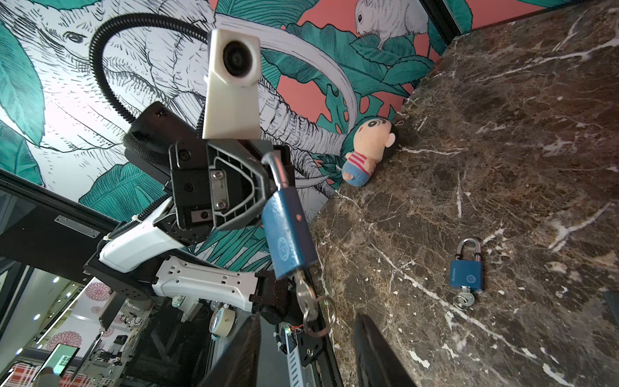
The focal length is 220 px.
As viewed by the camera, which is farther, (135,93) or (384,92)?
(384,92)

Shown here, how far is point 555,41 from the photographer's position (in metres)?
0.393

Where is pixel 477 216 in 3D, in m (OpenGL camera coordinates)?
(0.257, -0.033, -0.343)

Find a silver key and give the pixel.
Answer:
[304,296]

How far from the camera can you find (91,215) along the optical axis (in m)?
0.629

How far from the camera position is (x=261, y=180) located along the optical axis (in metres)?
0.118

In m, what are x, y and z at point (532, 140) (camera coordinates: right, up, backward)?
(0.332, 0.074, -0.339)

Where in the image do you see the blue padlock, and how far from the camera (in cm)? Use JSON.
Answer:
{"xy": [289, 235], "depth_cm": 9.7}

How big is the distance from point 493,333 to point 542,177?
20.5cm

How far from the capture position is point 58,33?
473mm

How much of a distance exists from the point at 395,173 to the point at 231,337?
72.7 centimetres

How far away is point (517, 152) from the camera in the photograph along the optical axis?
0.347m

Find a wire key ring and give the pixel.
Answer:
(320, 316)

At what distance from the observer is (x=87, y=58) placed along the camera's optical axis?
0.501m

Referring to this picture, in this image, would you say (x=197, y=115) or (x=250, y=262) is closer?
(x=197, y=115)

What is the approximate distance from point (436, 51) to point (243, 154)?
30.95 inches

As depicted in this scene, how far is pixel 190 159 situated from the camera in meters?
0.165

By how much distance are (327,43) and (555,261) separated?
618 mm

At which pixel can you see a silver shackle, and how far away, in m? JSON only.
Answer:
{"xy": [277, 170], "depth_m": 0.112}

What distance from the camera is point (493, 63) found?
0.474 meters

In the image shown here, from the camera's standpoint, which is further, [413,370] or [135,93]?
[135,93]
